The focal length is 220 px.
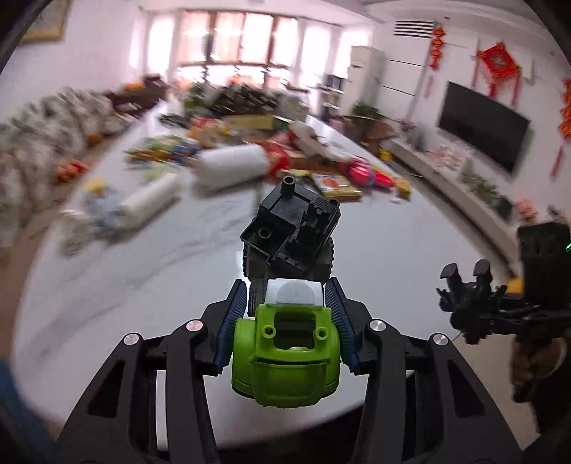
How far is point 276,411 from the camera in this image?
12.6cm

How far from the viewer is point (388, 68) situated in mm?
2450

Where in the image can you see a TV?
[481, 128]

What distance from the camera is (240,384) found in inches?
2.63

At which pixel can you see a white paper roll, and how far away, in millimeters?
(232,164), 314 millimeters

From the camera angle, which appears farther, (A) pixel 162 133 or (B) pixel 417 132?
(B) pixel 417 132

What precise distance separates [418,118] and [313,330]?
329.9 cm

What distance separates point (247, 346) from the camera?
71 millimetres

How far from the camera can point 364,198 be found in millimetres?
392

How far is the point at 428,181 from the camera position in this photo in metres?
2.395

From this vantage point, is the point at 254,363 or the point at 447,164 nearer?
the point at 254,363

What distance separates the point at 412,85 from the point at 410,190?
10.123 ft

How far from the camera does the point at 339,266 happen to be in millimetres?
251

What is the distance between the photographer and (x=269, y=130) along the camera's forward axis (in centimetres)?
46.1

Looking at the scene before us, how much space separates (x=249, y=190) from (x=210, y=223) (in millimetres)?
101

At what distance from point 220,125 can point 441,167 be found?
2657 mm

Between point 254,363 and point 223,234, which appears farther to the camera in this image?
point 223,234

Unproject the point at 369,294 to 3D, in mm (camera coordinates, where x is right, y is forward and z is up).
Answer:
(91, 225, -66)

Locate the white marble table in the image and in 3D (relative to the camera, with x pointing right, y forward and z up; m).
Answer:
[142, 271], at (-0.155, 0.198, -0.039)

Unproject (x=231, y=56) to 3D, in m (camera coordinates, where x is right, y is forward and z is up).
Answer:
(-1.098, 3.206, 3.545)
